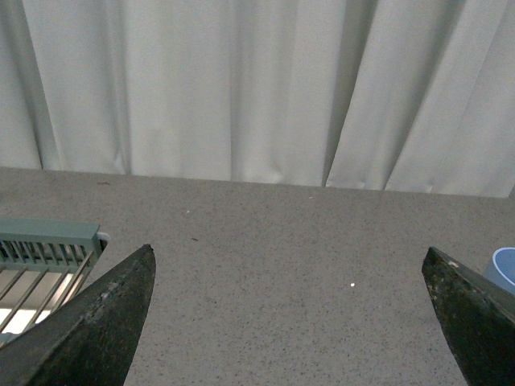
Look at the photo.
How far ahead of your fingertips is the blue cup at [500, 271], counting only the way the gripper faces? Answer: About 18.1 centimetres along the axis.
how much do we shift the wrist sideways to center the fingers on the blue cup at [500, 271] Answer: Roughly 25.5 centimetres right for the blue cup at [500, 271].
